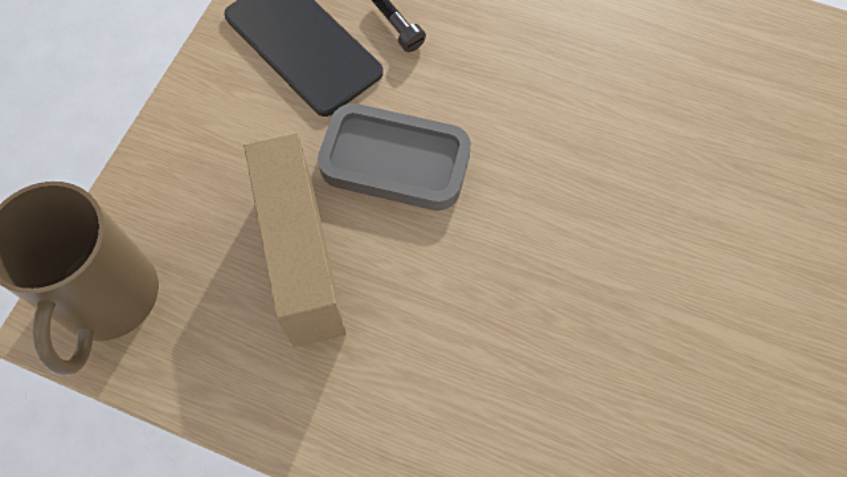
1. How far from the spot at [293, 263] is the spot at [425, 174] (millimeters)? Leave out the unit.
143
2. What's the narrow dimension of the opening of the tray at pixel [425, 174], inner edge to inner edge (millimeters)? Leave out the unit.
50
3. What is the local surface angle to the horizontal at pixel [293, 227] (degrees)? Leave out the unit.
0
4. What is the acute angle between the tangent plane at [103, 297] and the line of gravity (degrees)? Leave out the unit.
0
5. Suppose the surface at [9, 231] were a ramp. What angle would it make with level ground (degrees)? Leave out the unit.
90
